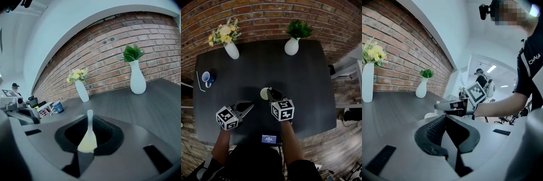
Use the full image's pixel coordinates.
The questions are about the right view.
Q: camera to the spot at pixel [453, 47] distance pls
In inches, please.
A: Close to 29.2 inches.
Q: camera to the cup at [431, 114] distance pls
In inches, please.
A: Close to 8.3 inches.
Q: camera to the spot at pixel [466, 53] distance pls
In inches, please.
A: Close to 54.5 inches.
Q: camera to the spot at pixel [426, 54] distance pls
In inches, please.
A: Close to 19.8 inches.
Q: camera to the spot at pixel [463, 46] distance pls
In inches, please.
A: Close to 47.9 inches.
